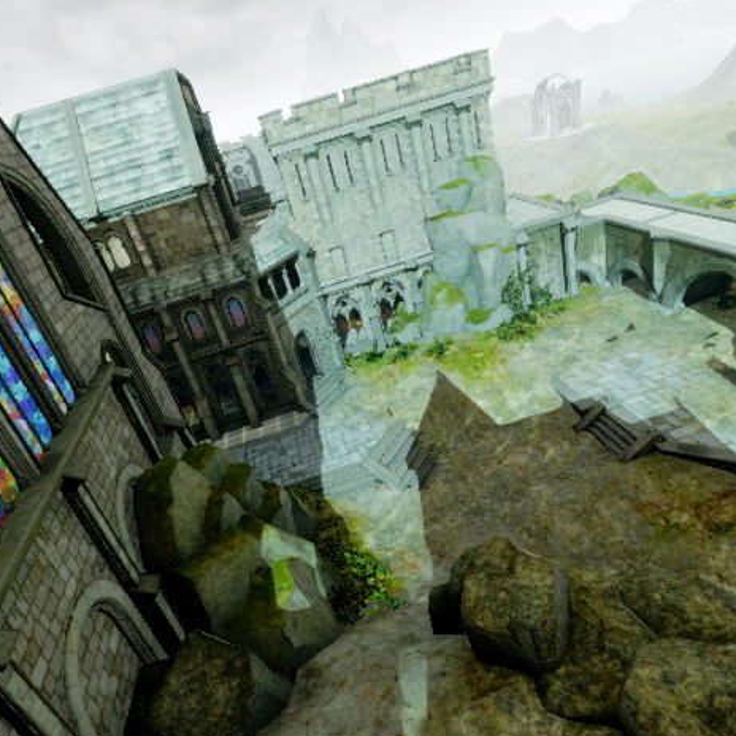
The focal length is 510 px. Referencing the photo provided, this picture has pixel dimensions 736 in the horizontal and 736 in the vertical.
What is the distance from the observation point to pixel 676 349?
2947 centimetres

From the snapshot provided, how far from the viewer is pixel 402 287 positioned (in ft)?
114

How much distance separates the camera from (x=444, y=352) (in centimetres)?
3305

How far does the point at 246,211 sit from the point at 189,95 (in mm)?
9716

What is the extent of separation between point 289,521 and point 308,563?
3059 mm

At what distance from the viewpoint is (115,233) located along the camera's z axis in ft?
86.9

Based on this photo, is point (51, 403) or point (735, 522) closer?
point (51, 403)

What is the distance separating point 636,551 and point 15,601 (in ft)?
68.7

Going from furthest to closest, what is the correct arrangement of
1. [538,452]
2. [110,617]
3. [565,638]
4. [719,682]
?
[538,452] → [110,617] → [565,638] → [719,682]

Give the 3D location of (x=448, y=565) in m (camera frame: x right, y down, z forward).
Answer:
(3.06, 7.74, 20.86)

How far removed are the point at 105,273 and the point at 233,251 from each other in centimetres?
880

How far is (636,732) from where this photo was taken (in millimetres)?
9708

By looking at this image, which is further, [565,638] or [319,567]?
[319,567]

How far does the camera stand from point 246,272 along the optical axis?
28016mm

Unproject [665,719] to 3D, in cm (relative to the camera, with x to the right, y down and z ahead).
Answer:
(508, 603, 956)

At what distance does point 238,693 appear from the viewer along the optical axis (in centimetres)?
1253

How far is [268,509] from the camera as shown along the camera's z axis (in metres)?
19.8

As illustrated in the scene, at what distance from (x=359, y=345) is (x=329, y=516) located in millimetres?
14102

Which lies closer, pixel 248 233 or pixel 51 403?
pixel 51 403

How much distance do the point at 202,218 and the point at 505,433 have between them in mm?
20258

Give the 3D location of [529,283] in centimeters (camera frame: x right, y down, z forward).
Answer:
(1100, -599, 3583)

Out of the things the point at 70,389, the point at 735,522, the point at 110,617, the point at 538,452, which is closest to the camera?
the point at 110,617

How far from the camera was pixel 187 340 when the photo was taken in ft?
95.0
